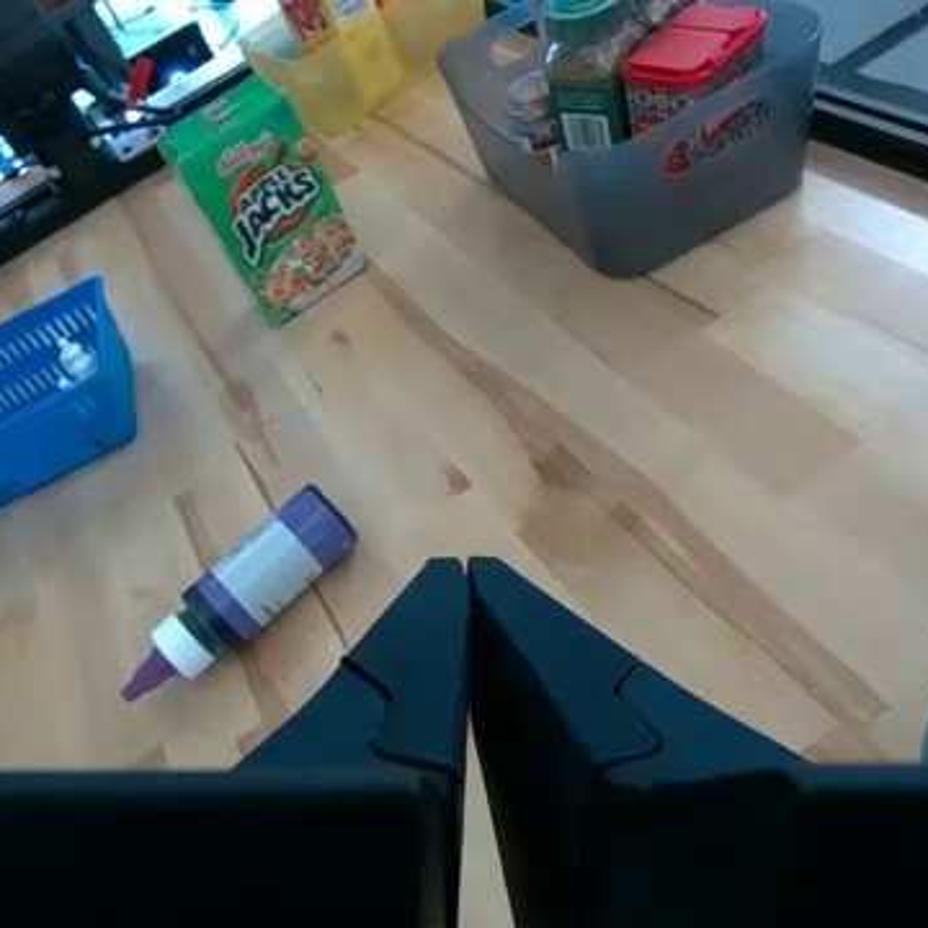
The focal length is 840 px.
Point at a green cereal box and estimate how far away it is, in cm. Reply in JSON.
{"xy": [241, 153], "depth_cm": 45.2}
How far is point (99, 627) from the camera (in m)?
0.411
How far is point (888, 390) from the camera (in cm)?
34.2
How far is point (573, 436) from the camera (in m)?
0.385
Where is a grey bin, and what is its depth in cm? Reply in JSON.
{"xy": [630, 210], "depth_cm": 40.3}
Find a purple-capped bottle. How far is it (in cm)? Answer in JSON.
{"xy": [305, 540], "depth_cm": 36.2}
